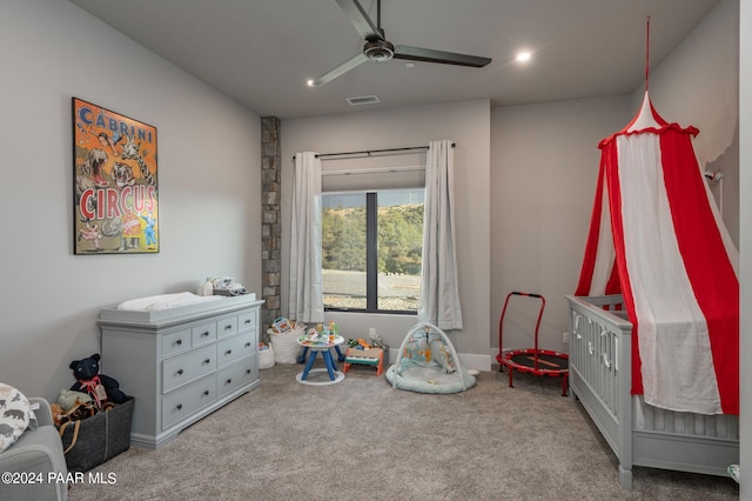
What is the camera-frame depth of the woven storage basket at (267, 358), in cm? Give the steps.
Opposite edges: (266, 345), (266, 369)
Actual size parallel to the image plane: about 24.4 cm
Size in the image = 369 - 345 = 24 px
Focal length: about 410 px
Depth = focal length * actual size / size in the image = 410 * 24.4 / 24 = 416.8 cm
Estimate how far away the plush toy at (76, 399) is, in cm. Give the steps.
Opposite edges: (57, 404), (87, 393)
Actual size parallel to the image plane: about 18.0 cm
Size in the image = sqrt((87 - 57)^2 + (404 - 393)^2) = 32 px
Depth = focal length * actual size / size in the image = 410 * 18.0 / 32 = 230.6 cm
